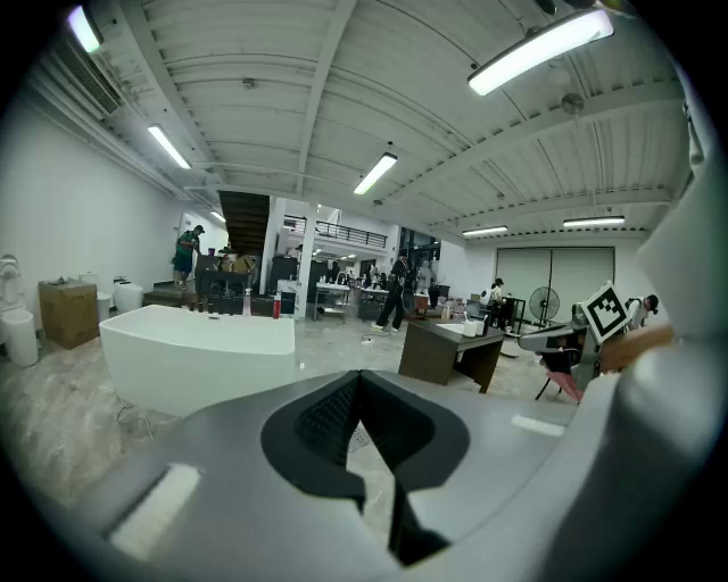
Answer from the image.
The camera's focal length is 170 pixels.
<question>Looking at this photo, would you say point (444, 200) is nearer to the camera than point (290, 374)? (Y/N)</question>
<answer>N</answer>
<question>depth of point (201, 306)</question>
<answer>Maybe 1.24 metres.</answer>
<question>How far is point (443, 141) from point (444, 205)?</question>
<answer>I'd say 1.90 metres.</answer>
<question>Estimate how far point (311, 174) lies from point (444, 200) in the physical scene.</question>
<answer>The distance is about 2.72 metres.</answer>
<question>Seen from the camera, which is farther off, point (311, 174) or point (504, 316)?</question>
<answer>Point (504, 316) is further away.</answer>
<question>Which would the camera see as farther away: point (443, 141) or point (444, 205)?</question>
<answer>Farther: point (444, 205)</answer>
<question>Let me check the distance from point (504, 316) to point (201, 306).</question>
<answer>Roughly 5.97 metres in a straight line.</answer>
